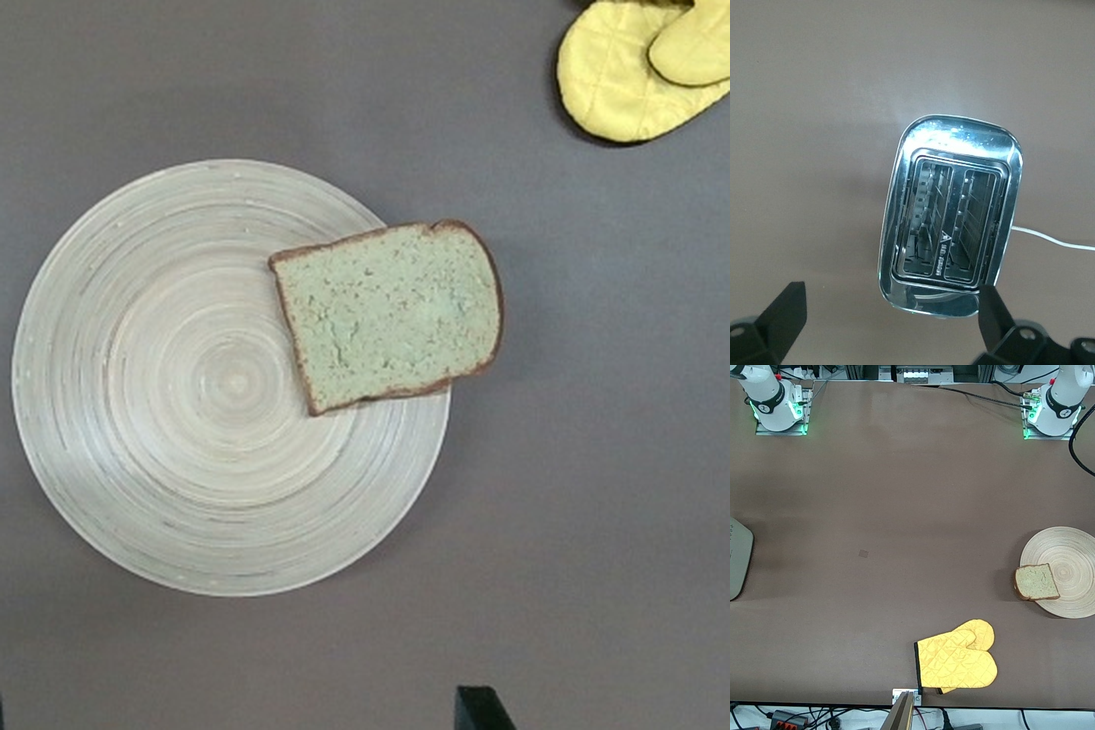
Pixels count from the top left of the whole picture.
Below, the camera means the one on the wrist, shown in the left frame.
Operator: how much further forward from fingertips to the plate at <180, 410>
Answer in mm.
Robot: Roughly 396 millimetres
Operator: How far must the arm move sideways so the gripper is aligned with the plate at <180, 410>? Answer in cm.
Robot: Left by 6.4 centimetres
